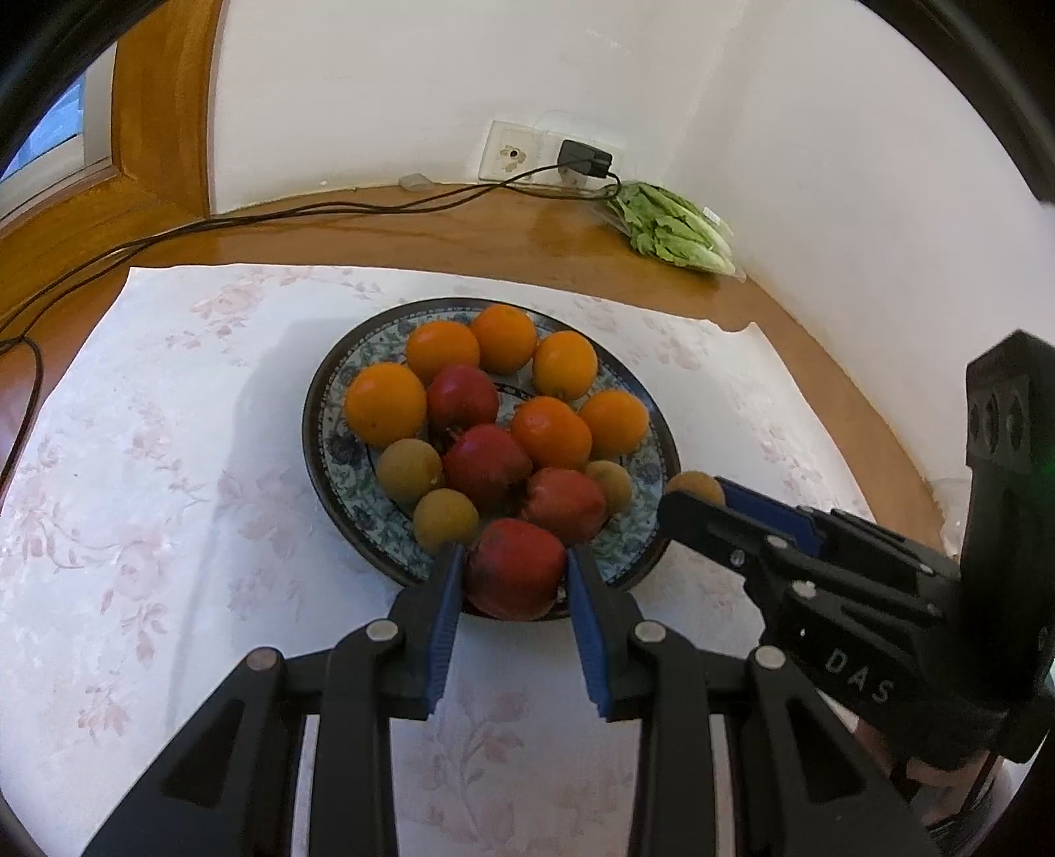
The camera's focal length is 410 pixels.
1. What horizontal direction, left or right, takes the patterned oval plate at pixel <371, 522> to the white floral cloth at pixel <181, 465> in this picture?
Left
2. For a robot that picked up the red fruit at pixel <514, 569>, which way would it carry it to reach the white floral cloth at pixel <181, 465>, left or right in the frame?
Left
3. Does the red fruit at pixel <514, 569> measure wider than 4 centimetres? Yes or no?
No
